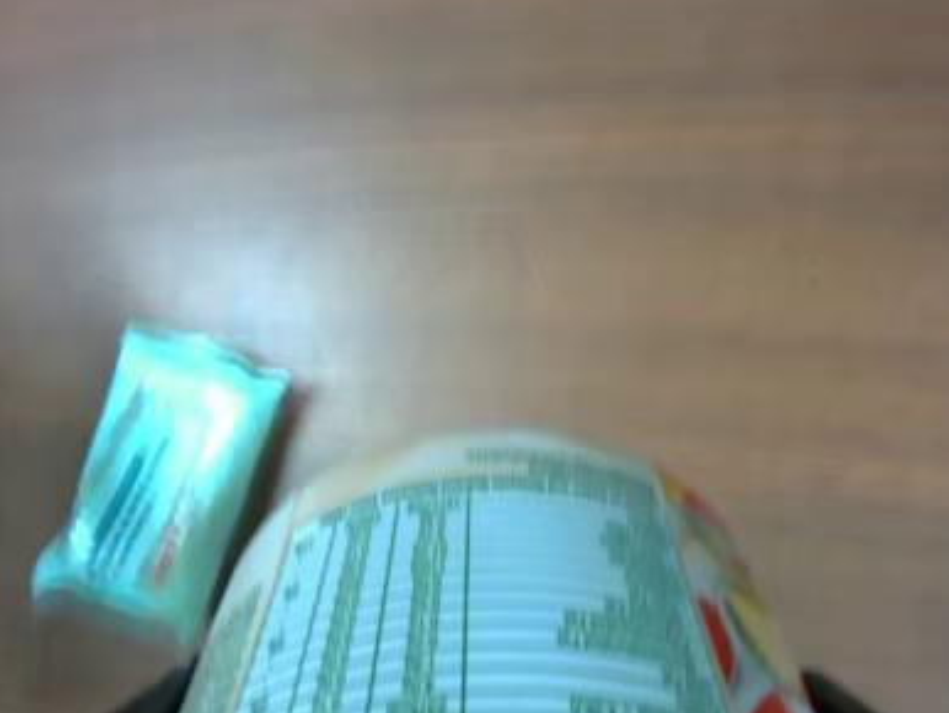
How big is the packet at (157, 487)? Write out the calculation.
Real size ≈ 12.5 cm
Endpoints: (112, 614), (210, 341)
Size in the image = √((210 - 112)² + (614 - 341)²) = 290 px
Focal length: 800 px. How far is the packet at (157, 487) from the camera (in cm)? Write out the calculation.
Distance = focal length × real size / size in the image = 800 × 12.5 / 290 = 34.5 cm
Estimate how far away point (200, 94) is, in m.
0.39
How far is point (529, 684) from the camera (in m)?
0.06
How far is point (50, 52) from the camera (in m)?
0.42
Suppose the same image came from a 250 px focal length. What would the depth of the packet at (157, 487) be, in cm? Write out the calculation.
Distance = focal length × real size / size in the image = 250 × 12.5 / 290 = 10.8 cm
